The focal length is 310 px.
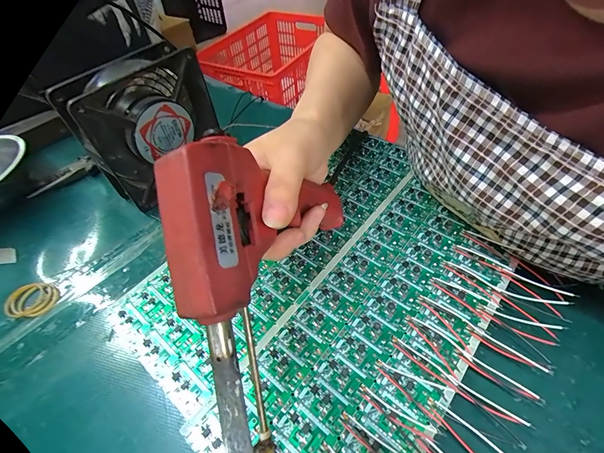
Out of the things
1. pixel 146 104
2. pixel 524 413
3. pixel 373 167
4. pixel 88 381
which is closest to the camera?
pixel 524 413

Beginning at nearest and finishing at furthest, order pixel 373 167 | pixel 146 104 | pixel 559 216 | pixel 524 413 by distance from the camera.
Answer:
pixel 559 216
pixel 524 413
pixel 146 104
pixel 373 167

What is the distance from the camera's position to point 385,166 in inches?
12.59

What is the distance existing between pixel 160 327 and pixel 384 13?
27.4 centimetres

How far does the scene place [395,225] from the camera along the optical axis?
271 millimetres

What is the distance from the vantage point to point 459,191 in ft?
0.695

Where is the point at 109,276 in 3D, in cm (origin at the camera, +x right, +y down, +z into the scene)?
(-16.5, 4.3, 26.3)

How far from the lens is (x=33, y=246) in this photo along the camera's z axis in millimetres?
289

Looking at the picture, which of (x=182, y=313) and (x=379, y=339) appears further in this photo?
(x=379, y=339)

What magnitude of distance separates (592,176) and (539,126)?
0.115 ft

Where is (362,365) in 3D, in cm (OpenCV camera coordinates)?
(4.0, 9.0, 20.0)

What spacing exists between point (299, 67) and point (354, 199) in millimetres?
1280

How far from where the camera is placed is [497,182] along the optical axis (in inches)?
7.50

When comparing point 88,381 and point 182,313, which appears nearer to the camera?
point 182,313

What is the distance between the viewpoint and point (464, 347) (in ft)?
0.667

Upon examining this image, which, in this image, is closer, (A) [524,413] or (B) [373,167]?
(A) [524,413]

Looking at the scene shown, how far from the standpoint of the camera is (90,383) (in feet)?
0.694

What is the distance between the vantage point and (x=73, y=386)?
21.1 centimetres

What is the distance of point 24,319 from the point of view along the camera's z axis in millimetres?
244

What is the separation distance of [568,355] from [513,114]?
164 mm

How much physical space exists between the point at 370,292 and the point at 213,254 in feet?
0.449

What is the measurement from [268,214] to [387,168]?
0.195 m

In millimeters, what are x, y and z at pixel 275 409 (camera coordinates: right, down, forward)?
(-16, 112, 187)
